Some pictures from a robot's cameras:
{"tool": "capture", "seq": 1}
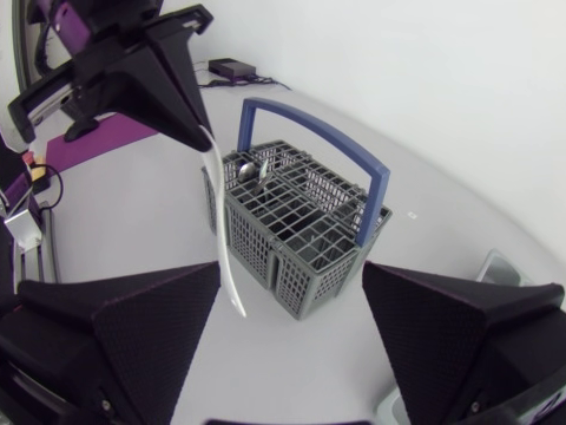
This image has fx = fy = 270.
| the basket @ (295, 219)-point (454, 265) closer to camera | The basket @ (295, 219) |
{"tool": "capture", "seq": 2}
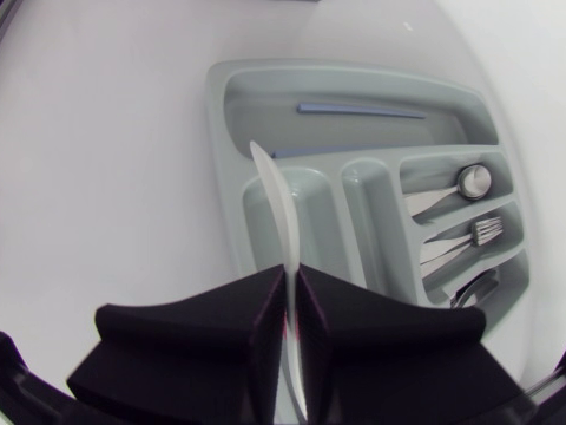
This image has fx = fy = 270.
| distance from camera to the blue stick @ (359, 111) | 10 in |
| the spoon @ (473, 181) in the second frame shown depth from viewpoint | 11 in |
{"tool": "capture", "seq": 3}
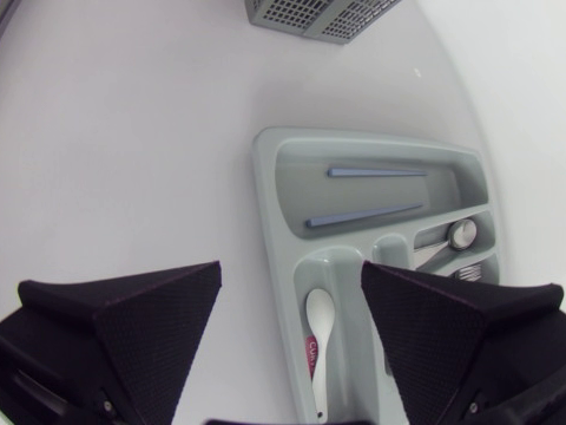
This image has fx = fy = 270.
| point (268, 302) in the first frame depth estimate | 14 in |
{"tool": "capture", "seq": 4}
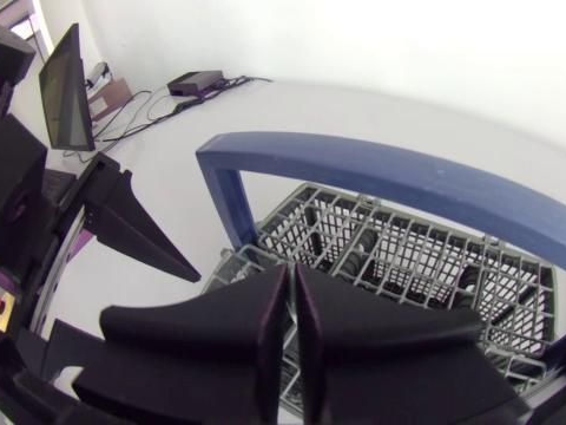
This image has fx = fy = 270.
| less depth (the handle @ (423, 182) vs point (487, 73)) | The handle @ (423, 182) |
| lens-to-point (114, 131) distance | 33 in |
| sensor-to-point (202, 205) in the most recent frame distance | 17 in |
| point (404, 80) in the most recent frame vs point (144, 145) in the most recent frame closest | Point (404, 80) in the most recent frame |
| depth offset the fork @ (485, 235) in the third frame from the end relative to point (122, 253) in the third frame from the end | 4 in |
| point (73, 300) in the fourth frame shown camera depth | 13 in |
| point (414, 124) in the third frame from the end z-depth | 11 in |
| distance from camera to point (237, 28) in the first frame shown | 43 in |
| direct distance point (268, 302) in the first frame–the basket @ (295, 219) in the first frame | 5 in |
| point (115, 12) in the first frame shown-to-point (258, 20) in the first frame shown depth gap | 34 in |
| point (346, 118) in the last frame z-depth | 20 in |
